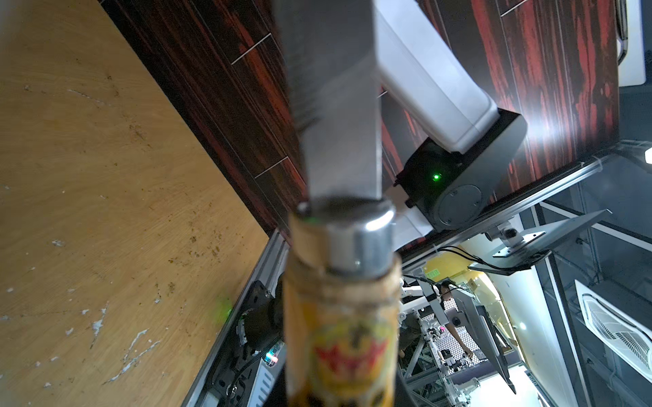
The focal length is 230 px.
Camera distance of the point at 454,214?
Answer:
22.9 centimeters
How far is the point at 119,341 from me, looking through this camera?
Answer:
23.6 centimeters
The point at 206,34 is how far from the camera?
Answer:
49.7 centimeters
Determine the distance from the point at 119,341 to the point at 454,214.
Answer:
36.5 centimeters
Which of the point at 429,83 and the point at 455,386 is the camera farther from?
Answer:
the point at 429,83
